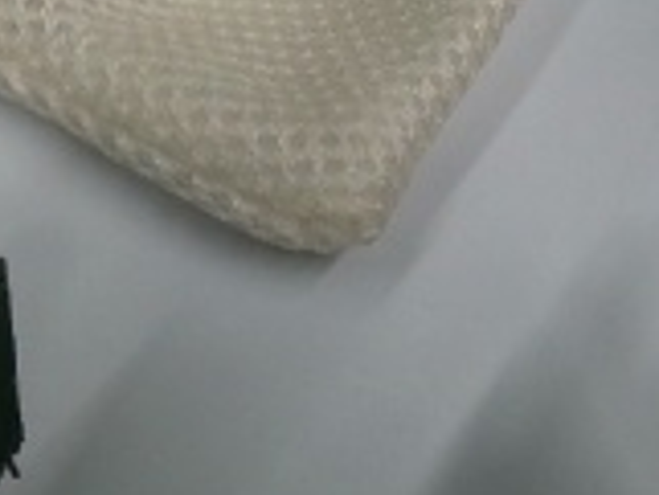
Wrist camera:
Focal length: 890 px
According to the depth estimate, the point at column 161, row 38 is 5.5 in from the camera.
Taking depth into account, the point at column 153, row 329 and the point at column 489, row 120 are 2.5 in apart.
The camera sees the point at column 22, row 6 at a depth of 5.4 in.
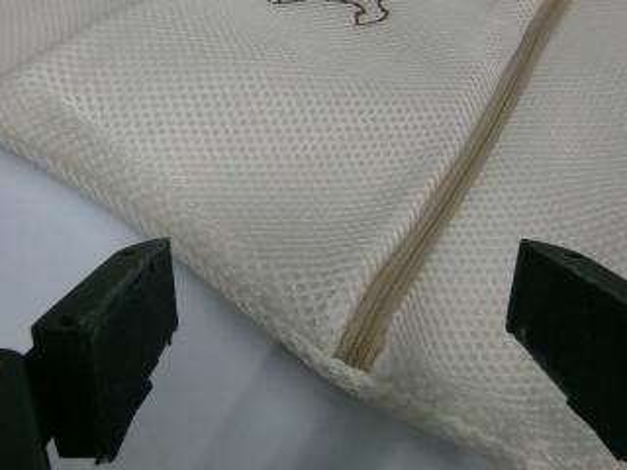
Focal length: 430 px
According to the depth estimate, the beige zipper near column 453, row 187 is 7.3 in from the camera.
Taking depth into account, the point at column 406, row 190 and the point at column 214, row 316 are 3.6 in apart.
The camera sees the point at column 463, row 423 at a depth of 4.7 in.
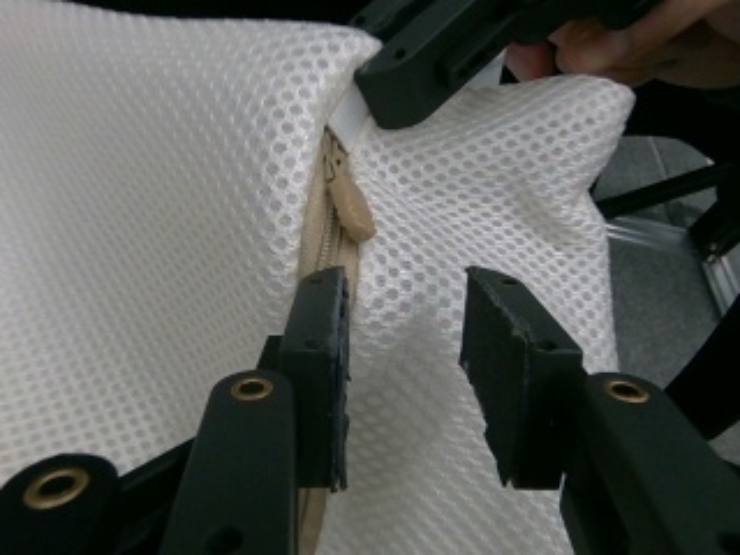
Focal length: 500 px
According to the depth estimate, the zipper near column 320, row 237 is 5.1 in from the camera.
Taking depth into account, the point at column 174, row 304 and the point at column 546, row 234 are 4.4 in apart.
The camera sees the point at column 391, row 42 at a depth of 5.0 in.
